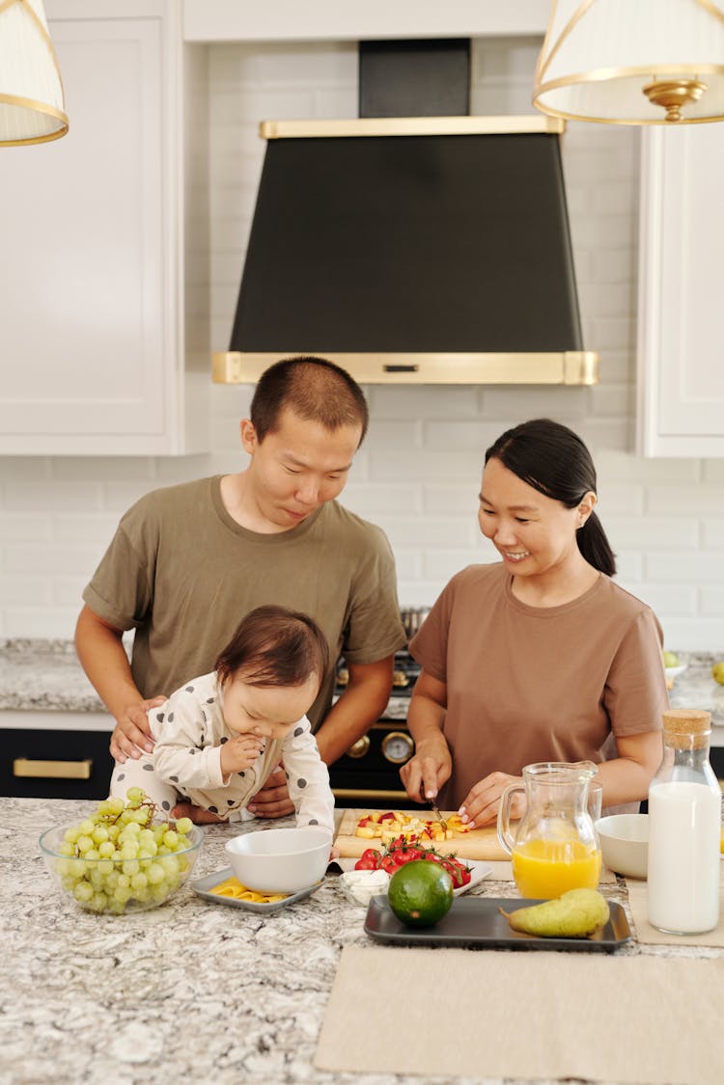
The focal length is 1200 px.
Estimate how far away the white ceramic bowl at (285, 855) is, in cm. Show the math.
Opposite edges: (225, 852), (332, 843)
True size ≈ 14.2 cm
Size in the image = √((332 − 225)² + (852 − 843)²) = 107 px
Depth = focal length × true size ÷ size in the image = 1200 × 14.2 ÷ 107 = 159.3 cm
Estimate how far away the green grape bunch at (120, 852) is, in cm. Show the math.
Opposite edges: (64, 891), (192, 822)
True size ≈ 18.5 cm
Size in the image = √((192 − 64)² + (891 − 822)²) = 145 px
Depth = focal length × true size ÷ size in the image = 1200 × 18.5 ÷ 145 = 153.1 cm
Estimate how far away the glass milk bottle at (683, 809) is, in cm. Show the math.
Opposite edges: (684, 710), (683, 935)
True size ≈ 28.2 cm
Size in the image = √((684 − 683)² + (935 − 710)²) = 225 px
Depth = focal length × true size ÷ size in the image = 1200 × 28.2 ÷ 225 = 150.4 cm
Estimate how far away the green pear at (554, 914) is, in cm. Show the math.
Opposite edges: (512, 929), (608, 904)
True size ≈ 12.1 cm
Size in the image = √((608 − 512)² + (929 − 904)²) = 99 px
Depth = focal length × true size ÷ size in the image = 1200 × 12.1 ÷ 99 = 146.7 cm
